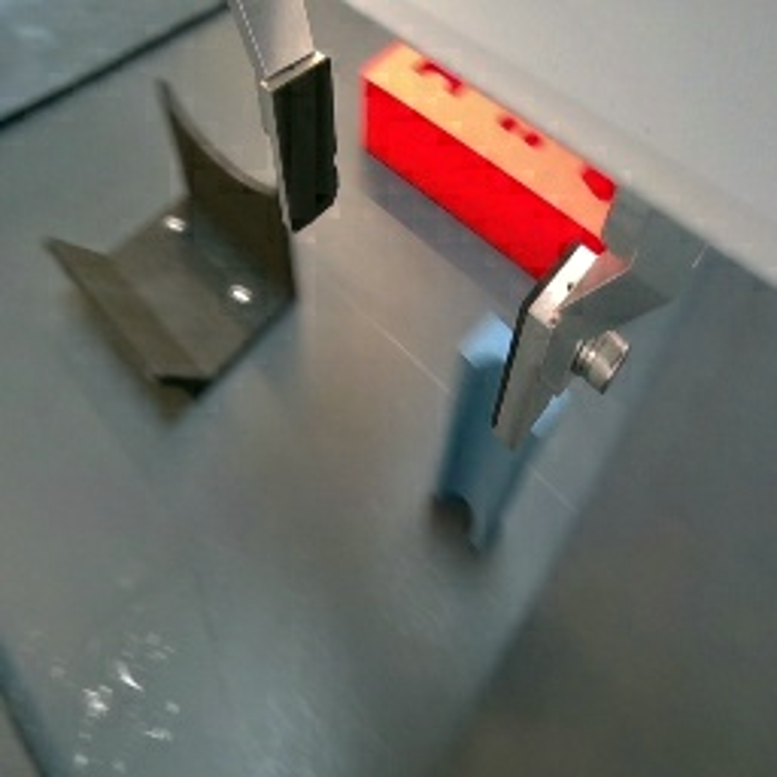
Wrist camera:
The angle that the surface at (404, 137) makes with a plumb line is 1°.
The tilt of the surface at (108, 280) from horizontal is 51°.
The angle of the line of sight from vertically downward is 34°.
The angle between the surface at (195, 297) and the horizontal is 1°.
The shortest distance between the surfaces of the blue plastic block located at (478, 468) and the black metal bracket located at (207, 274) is 13.5 centimeters.
